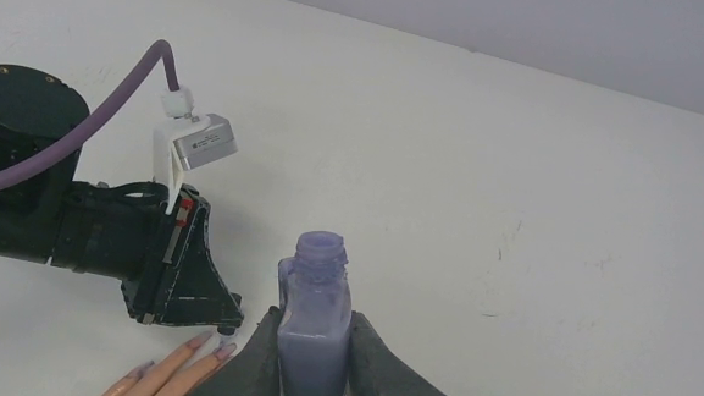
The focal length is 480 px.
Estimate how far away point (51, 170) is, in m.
0.269
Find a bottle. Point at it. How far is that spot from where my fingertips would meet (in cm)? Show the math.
Where the fingertips would meet: pixel (317, 324), depth ≈ 14.9 cm
Bottle: pixel (315, 328), depth ≈ 11.8 cm
Forward = object depth - fingertip depth = 11.8 - 14.9 = -3.1 cm
Right of the fingertips ≈ 0.0 cm
Down from the fingertips ≈ -0.3 cm
Total distance = √(forward² + right² + down²) = √((-3.1)² + 0.0² + (-0.3)²) = 3.1 cm
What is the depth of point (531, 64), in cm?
60.5
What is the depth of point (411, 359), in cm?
10.3
